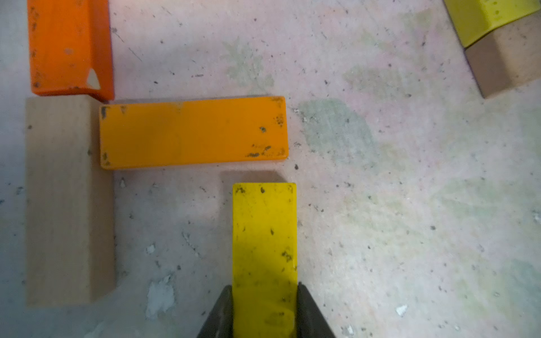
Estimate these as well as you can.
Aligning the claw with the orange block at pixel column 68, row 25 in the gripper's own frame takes 8.9 cm to the left and 10.8 cm up.
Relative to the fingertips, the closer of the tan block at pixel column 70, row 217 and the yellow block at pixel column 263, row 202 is the yellow block.
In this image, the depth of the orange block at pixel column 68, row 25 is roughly 8.6 cm.
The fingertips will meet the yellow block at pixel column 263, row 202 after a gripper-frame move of 0.1 cm to the left, 4.2 cm up and 0.8 cm forward.
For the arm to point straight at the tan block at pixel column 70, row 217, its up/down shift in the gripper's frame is 3.7 cm up.
